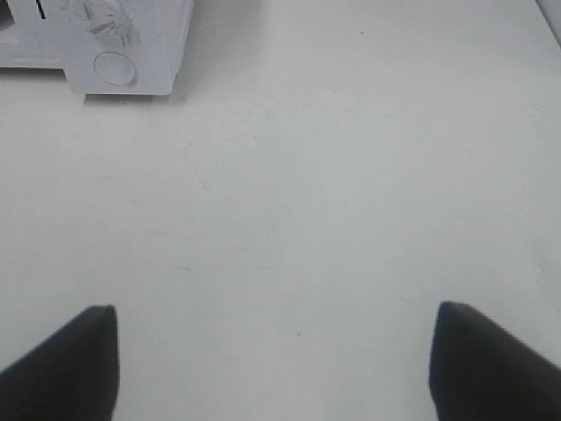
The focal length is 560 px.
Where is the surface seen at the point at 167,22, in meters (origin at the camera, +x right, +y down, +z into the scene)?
(-0.096, -0.160, 0.474)

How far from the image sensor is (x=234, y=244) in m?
0.430

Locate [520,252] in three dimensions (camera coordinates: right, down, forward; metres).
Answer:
(0.183, 0.032, 0.433)

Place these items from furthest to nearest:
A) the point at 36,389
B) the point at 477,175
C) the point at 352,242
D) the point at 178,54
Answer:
the point at 178,54, the point at 477,175, the point at 352,242, the point at 36,389

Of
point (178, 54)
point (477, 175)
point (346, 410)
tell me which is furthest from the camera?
point (178, 54)

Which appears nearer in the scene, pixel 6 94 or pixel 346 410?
pixel 346 410

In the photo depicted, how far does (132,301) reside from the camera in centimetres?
39.8

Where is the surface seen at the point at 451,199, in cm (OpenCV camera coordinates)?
(14.1, -0.9, 46.4)

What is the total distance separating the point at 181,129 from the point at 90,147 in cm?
8.1

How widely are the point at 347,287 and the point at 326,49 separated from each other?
286 millimetres

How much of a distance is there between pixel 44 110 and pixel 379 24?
361 millimetres

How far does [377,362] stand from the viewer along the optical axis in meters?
0.375

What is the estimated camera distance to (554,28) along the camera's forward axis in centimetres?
61.8

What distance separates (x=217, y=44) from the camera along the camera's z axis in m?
0.588

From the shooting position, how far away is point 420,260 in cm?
42.6

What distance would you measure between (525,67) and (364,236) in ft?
0.939

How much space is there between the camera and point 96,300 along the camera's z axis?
1.306 ft

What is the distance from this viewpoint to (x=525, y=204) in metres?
0.463

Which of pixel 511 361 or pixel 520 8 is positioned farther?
pixel 520 8

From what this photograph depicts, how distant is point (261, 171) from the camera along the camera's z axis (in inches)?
18.77

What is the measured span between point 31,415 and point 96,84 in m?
0.462

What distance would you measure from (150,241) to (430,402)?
229 millimetres

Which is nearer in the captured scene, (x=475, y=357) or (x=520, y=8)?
(x=475, y=357)
